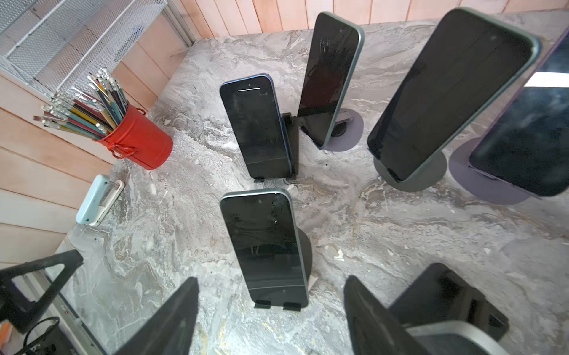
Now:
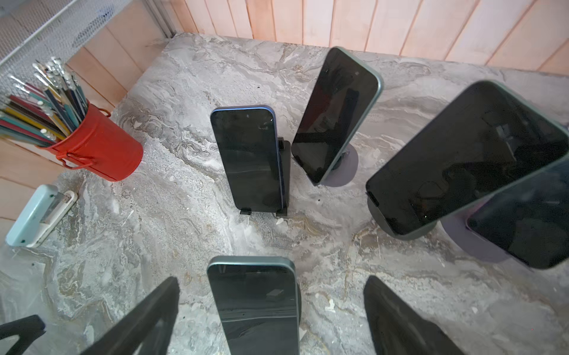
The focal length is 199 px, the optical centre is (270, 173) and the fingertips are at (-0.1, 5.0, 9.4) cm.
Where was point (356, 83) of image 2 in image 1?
[344, 43]
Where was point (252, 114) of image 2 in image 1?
[253, 84]
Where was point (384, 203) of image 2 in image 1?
[384, 154]
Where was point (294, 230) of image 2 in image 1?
[304, 193]
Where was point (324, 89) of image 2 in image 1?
[317, 55]
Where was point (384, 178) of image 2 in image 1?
[381, 129]
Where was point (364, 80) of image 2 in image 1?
[350, 37]
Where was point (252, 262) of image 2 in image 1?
[254, 193]
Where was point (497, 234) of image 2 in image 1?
[499, 166]
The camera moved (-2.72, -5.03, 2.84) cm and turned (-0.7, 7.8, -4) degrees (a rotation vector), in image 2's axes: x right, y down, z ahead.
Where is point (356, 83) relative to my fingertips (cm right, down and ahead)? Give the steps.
Match in image 1: (344, 43)
Lens distortion: small, but non-square pixels can throw off triangulation
Estimated depth: about 19.1 cm
Right of the camera: about 8.3 cm
Down from the camera: about -8.1 cm
From the fingertips = (right, down, depth) - fingertips = (8.3, -8.1, 19.1) - (-0.1, 5.0, 9.4) = (8.4, -13.1, 9.7) cm
Would closing now pinch that exact spot? no
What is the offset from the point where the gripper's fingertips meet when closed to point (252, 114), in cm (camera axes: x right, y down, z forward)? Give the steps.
Match in image 1: (253, 84)
Lens distortion: small
Without the rotation = (253, 84) rotated by (0.7, -7.8, 4) degrees = (232, 77)
Shift in y = 77 - 114 = -37 px
Pixels from centre = 77 - 173 = -96 px
Depth = (focal length * move down - pixels from centre * move ahead) / shift = (199 * (-5.03) - (-96) * 2.84) / (-37) = (-1000.97 - (-272.64)) / (-37) = -728.33 / (-37) = 19.7 cm
Right of the camera: about -1.8 cm
Down from the camera: about -5.4 cm
From the fingertips = (right, down, depth) - fingertips = (-1.8, -5.4, 19.7) - (-0.1, 5.0, 9.4) = (-1.7, -10.4, 10.3) cm
Would closing now pinch that exact spot? no
